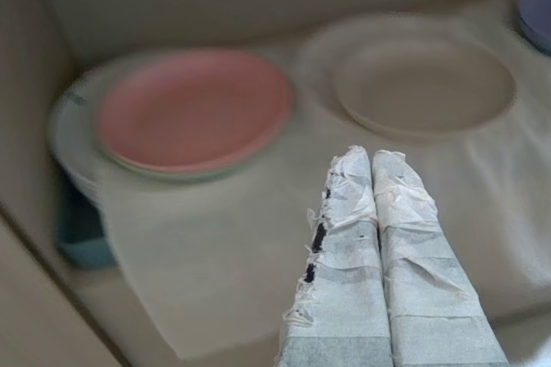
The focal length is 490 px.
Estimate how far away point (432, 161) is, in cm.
50.1
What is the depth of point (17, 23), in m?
0.482
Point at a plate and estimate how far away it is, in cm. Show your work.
Pixel: (191, 115)
Endpoints: (97, 131), (291, 95)
Span in pixels = sqrt((291 - 97)^2 + (131 - 95)^2) = 197 px
Physical span ≈ 19.9 cm
Distance from the camera = focal length * physical span / span in pixels = 490 * 19.9 / 197 = 49.5 cm
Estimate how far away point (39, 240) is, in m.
0.406
